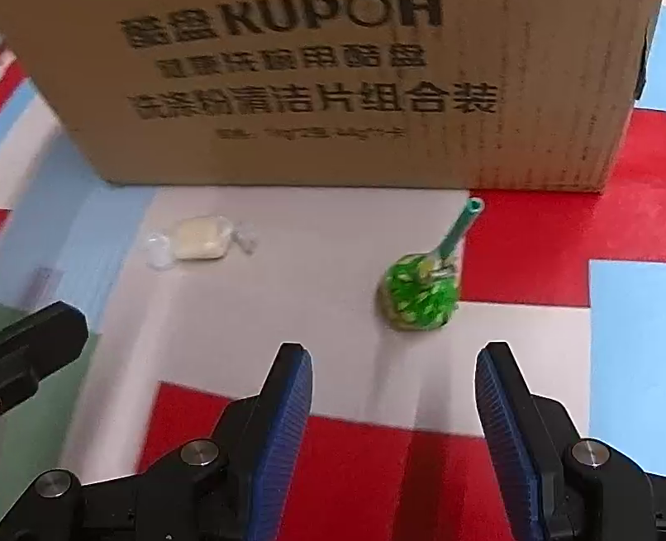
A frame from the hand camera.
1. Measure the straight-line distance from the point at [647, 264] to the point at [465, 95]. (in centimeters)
9.3
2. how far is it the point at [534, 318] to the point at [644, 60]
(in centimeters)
9.2
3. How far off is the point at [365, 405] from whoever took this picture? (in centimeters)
16.4
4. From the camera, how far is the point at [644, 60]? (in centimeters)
11.7
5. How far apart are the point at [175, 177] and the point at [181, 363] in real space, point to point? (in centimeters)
8.6
